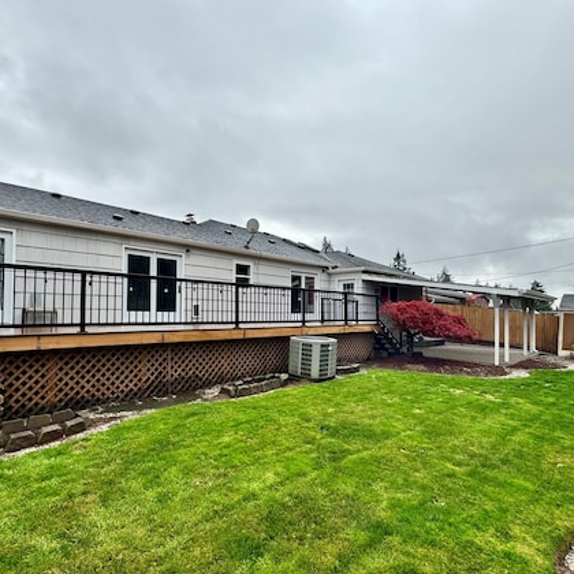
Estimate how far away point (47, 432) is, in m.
4.562
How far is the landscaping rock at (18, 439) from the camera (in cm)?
432.8
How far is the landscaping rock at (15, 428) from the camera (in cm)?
463.7
